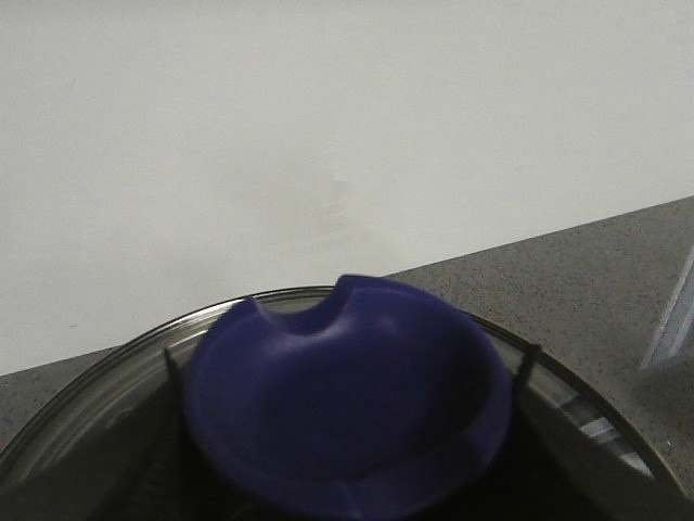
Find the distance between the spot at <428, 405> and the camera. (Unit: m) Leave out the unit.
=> 0.096
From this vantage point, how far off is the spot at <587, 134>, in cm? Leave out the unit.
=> 50.1
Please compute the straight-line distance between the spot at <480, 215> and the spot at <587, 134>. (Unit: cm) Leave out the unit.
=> 12.7
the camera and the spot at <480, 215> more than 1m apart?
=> No
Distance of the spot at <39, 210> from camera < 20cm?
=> No
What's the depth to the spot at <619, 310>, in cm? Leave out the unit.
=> 41.5
